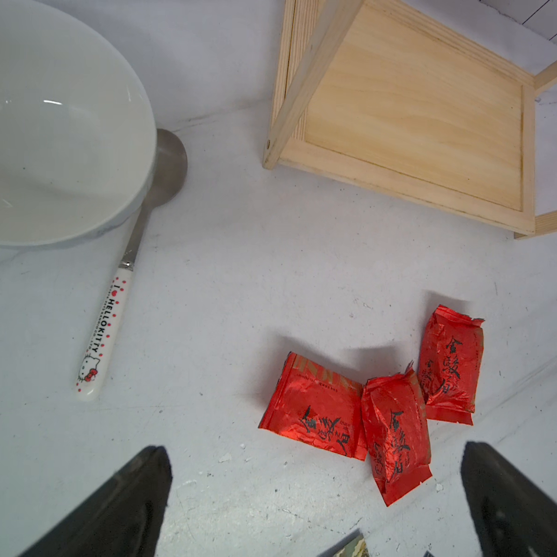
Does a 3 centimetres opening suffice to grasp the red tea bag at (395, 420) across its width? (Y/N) N
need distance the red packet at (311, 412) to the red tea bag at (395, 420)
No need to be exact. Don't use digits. seven centimetres
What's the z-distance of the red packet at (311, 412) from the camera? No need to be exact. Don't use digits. twenty-three centimetres
